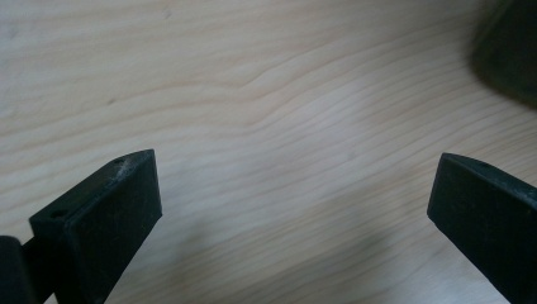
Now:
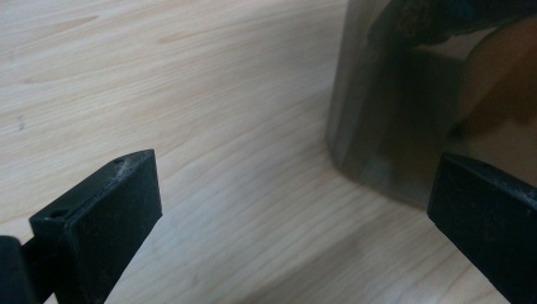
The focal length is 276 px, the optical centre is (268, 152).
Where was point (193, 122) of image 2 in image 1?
[331, 28]
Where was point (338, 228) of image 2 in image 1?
[489, 133]
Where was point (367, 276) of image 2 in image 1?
[524, 177]
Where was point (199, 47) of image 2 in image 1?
out of view
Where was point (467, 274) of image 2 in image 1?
out of view
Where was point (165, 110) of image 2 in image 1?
[302, 15]
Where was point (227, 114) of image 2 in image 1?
[364, 25]
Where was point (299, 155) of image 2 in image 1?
[441, 67]
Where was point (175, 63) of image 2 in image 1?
out of view
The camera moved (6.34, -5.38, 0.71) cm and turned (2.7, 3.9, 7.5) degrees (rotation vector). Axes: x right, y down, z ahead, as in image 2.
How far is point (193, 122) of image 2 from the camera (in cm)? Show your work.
Same point in image 1: (331, 28)
Lens distortion: small
Corrected for the turn = (331, 28) rotated by (-2.7, -3.9, -7.5) degrees = (295, 39)
Disparity in x = 295 - 193 = 102 px
Pixels from centre = 295 - 268 = 27 px
Depth = (focal length * move right - pixels from centre * move ahead) / disparity = (276 * 6.34 - 27 * 0.71) / 102 = (1749.84 - 19.17) / 102 = 1730.67 / 102 = 17.0 cm
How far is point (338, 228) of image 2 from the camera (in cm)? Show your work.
Same point in image 1: (489, 133)
Lens distortion: small
Corrected for the turn = (489, 133) rotated by (-2.7, -3.9, -7.5) degrees = (456, 121)
Disparity in x = 456 - 338 = 118 px
Pixels from centre = 456 - 268 = 188 px
Depth = (focal length * move right - pixels from centre * move ahead) / disparity = (276 * 6.34 - 188 * 0.71) / 118 = (1749.84 - 133.48) / 118 = 1616.36 / 118 = 13.7 cm
